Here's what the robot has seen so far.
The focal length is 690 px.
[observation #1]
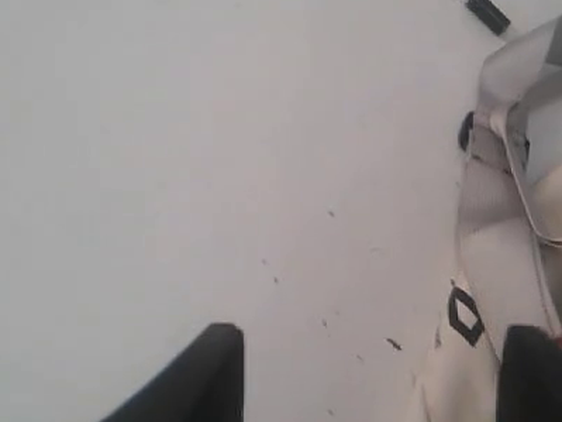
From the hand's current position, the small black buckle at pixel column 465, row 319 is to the right.
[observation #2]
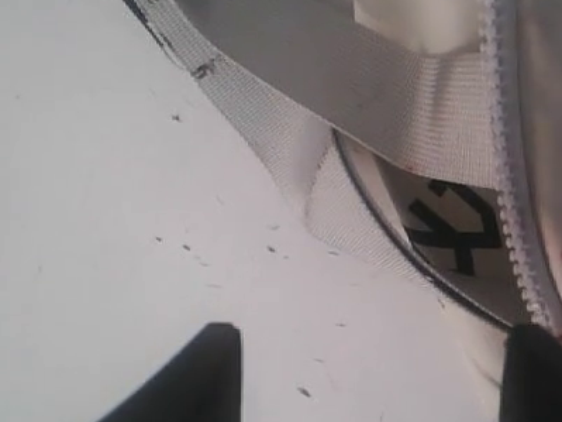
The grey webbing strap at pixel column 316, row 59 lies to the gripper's left.
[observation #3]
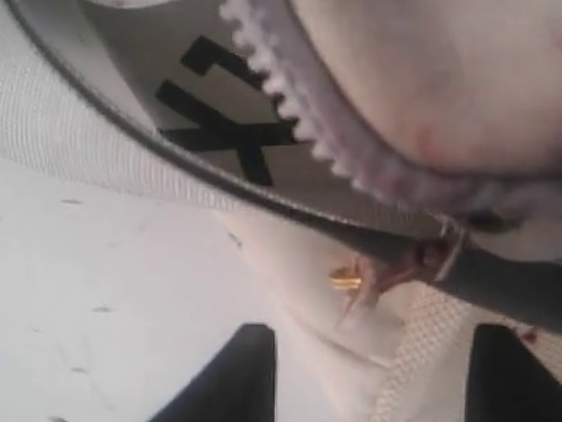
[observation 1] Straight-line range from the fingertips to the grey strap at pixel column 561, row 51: 41 cm.
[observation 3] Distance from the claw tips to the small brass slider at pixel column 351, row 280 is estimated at 5 cm.
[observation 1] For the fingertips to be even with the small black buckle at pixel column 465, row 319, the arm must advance 18 cm.
